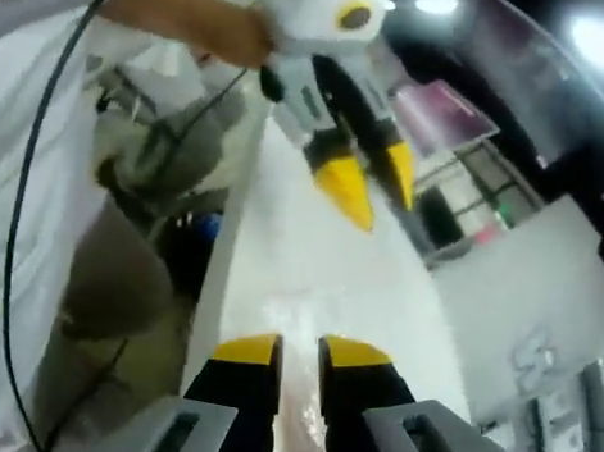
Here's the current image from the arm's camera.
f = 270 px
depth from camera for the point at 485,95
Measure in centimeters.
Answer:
319.2 cm
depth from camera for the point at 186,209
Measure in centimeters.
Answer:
74.8 cm
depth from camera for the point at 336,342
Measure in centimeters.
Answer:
10.2 cm
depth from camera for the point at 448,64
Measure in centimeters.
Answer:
363.9 cm
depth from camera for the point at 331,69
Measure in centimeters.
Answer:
18.5 cm
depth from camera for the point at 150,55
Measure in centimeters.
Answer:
40.0 cm
